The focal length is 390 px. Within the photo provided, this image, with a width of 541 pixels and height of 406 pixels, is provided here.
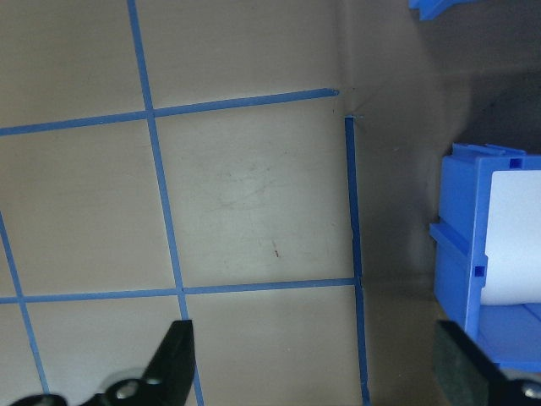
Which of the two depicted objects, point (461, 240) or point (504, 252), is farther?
point (504, 252)

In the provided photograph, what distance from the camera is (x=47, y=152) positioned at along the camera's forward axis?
1.665ft

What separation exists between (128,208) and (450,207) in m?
0.395

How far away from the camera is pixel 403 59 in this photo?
1.435 feet

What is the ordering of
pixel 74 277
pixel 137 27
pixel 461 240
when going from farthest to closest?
pixel 74 277 > pixel 137 27 > pixel 461 240

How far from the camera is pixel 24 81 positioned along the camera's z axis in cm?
48.9

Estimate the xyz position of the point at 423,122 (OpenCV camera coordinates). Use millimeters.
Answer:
(172, -93, 450)

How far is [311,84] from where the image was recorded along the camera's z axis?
17.86 inches

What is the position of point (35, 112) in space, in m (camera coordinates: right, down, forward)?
(-0.304, -0.115, 0.497)

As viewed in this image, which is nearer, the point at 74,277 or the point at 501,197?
the point at 501,197

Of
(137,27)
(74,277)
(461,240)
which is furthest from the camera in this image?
(74,277)

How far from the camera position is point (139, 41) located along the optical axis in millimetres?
463

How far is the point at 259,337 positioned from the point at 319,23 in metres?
0.404

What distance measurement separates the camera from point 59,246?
1.763 ft

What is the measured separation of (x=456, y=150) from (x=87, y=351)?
1.868ft

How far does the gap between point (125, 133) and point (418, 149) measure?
357 millimetres

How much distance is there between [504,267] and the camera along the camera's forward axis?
1.551ft

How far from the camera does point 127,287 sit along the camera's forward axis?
541 mm

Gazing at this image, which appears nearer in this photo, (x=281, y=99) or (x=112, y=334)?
(x=281, y=99)

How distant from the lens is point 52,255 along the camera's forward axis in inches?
21.32

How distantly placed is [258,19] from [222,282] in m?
0.329

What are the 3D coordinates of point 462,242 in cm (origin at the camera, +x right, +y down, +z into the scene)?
(19.1, 3.9, 39.6)

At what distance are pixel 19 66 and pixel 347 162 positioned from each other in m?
0.424
